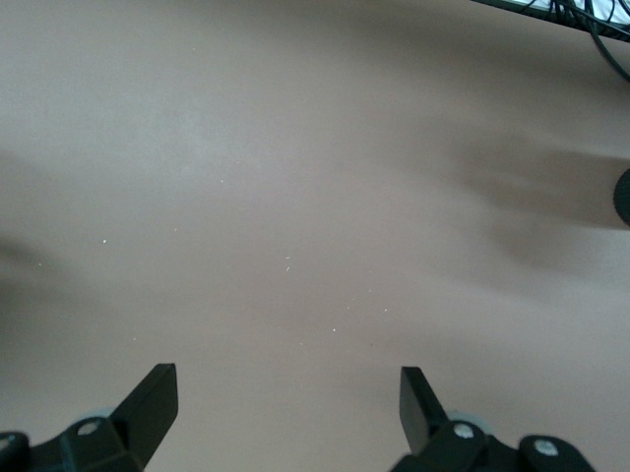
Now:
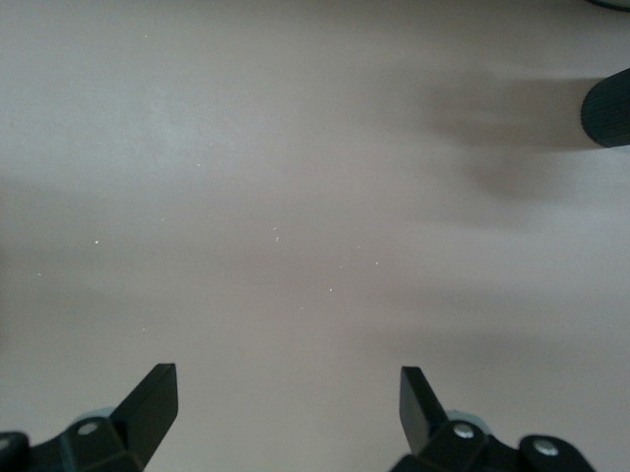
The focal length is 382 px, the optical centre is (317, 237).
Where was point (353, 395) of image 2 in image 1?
[340, 444]
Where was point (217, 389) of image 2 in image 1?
[198, 414]
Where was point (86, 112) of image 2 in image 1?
[120, 111]
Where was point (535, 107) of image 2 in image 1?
[569, 179]
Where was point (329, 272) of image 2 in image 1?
[335, 311]
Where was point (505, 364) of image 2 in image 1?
[503, 437]
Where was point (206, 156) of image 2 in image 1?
[231, 174]
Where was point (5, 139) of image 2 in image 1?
[35, 124]
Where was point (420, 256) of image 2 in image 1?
[431, 309]
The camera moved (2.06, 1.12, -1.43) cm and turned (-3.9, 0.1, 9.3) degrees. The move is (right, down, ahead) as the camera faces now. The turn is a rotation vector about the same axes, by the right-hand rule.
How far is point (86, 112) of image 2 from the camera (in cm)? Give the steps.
In image 1: (120, 111)
Lens distortion: small
Corrected for the turn = (120, 111) rotated by (3.9, -0.1, -9.3) degrees = (94, 116)
Parallax in x = 94 - 86 = 8 px, too small to triangulate
Depth by eye ≈ 54.0 cm
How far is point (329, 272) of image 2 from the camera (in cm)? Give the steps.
In image 1: (335, 311)
Lens distortion: small
Corrected for the turn = (335, 311) rotated by (3.9, -0.1, -9.3) degrees = (344, 281)
Parallax in x = 344 - 329 = 15 px
Pixels from centre = 344 - 317 = 27 px
Depth = (focal length * move right - pixels from centre * move ahead) / parallax = (382 * 2.06 - 27 * (-1.43)) / 15 = (786.92 - (-38.61)) / 15 = 825.53 / 15 = 55.0 cm
